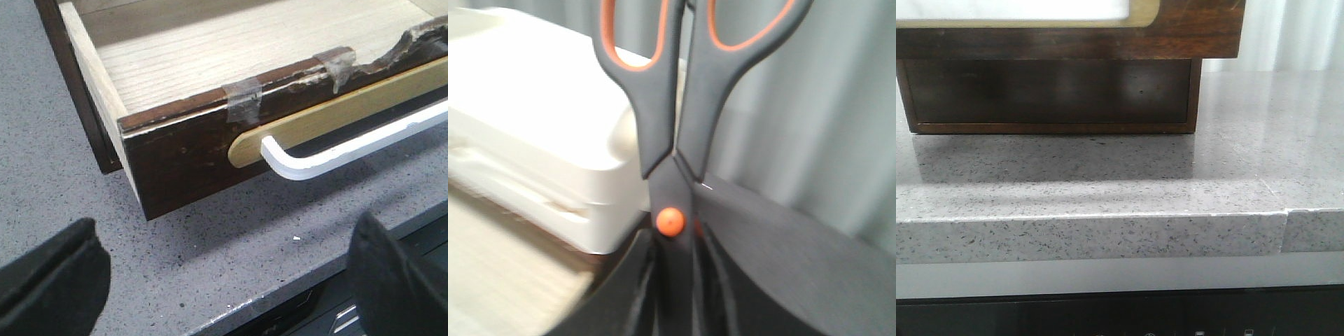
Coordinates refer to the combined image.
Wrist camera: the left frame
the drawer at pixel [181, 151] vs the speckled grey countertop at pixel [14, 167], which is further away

The speckled grey countertop.

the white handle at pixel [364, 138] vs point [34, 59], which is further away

Point [34, 59].

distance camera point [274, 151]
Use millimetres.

~229 mm.

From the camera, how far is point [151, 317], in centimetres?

~32.3 cm.

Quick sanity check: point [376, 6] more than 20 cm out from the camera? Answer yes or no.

Yes.

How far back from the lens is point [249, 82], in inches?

~8.2 in.

